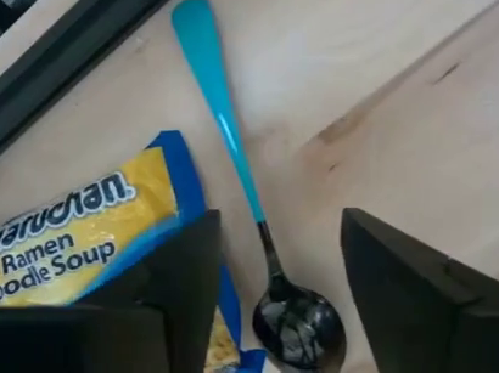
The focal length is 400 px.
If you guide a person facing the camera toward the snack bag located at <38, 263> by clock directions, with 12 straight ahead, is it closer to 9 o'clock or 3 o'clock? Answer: 3 o'clock
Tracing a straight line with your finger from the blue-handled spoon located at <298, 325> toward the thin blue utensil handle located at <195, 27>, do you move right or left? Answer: left
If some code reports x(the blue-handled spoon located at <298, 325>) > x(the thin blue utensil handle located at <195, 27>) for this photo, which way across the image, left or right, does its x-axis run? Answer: right
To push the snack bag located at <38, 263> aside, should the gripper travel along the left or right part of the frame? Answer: left
